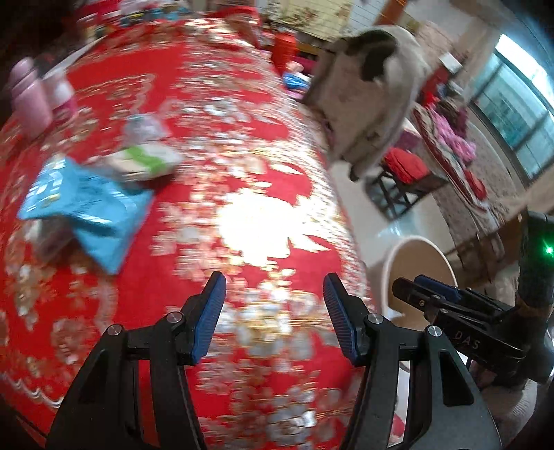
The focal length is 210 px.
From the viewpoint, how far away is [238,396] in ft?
0.448

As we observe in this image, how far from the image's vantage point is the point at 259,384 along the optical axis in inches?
5.75

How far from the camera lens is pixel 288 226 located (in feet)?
0.742

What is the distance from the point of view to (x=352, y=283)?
0.215 metres

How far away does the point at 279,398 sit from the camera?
143 mm

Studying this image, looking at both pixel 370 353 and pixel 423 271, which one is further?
pixel 423 271

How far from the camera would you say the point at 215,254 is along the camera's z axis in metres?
0.191

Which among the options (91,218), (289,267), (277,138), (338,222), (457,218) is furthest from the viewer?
(457,218)

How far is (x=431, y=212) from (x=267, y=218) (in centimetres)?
214.5

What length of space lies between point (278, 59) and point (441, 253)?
1.181 metres

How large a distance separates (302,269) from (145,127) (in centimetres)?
24.6

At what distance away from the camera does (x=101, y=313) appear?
0.435ft

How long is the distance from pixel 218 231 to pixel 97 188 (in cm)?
12.7

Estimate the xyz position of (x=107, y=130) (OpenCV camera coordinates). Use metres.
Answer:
(-0.246, -0.143, 0.220)

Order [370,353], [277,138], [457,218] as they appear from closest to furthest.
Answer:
1. [370,353]
2. [277,138]
3. [457,218]

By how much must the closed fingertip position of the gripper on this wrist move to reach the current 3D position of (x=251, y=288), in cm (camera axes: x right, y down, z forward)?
(-2.0, 2.1, 5.5)

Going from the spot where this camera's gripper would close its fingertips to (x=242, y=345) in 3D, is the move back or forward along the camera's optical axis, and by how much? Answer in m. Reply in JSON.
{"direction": "forward", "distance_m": 0.029}

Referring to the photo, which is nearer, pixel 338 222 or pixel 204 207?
pixel 204 207

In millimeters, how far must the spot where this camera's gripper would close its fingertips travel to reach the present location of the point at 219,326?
75

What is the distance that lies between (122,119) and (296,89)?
105.6 cm

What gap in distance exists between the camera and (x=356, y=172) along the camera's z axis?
814 mm

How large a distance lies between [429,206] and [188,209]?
2235 mm

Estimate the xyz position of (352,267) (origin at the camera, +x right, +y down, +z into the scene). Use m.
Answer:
(0.087, 0.045, 0.224)

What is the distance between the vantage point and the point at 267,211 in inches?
8.95

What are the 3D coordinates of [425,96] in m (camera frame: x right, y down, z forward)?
(1.941, -1.669, 1.841)

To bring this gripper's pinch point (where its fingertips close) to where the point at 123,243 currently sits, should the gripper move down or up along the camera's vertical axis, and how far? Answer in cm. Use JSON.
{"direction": "up", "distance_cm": 2.0}

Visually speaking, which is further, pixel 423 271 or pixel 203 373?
pixel 423 271
